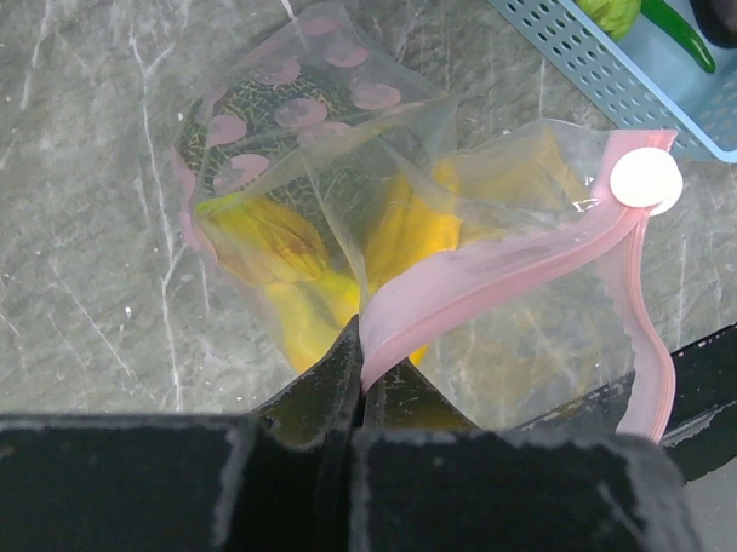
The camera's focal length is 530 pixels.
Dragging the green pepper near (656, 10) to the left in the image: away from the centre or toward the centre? Toward the centre.
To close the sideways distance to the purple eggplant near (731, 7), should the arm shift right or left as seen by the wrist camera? Right.
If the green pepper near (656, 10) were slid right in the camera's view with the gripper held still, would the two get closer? No.
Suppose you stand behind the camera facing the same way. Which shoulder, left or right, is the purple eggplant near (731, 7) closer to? Right.
